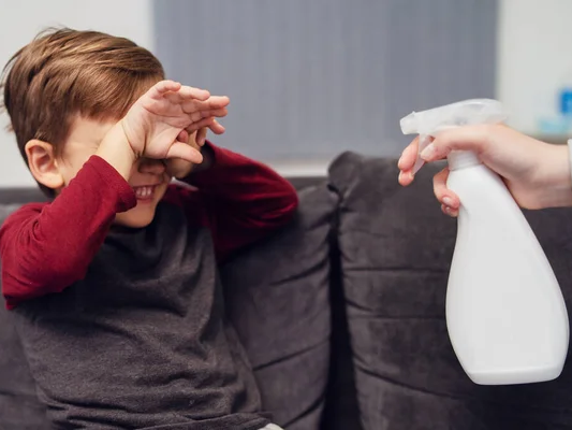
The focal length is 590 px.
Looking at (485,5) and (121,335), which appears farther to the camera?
(485,5)

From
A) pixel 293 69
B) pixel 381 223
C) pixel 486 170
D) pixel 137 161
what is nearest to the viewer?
pixel 486 170

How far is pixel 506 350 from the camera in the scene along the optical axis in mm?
681

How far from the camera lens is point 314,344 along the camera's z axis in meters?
1.01

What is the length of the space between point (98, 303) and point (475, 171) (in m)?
0.54

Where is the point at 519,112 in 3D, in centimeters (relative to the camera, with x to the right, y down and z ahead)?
(69, -30, 176)

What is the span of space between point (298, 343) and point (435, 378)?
227 mm

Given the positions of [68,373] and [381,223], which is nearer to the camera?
[68,373]

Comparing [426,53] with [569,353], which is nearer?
[569,353]

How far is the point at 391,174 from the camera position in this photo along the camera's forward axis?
1020mm

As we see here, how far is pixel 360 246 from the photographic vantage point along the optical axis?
40.3 inches

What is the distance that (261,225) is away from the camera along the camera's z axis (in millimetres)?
1008

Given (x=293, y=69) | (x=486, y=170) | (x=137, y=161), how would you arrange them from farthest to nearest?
(x=293, y=69)
(x=137, y=161)
(x=486, y=170)

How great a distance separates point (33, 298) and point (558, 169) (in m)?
0.71

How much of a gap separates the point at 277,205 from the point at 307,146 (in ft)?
2.46

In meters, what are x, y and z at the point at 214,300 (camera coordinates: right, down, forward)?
(-0.11, 0.14, 0.94)

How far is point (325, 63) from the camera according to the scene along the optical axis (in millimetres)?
1697

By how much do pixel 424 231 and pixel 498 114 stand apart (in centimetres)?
30

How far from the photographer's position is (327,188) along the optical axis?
1.10 metres

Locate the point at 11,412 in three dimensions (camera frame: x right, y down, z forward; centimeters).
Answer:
(-44, 31, 94)

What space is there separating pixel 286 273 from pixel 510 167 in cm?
45

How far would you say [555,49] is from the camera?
1.73 metres

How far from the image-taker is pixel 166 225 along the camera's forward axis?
0.92 m
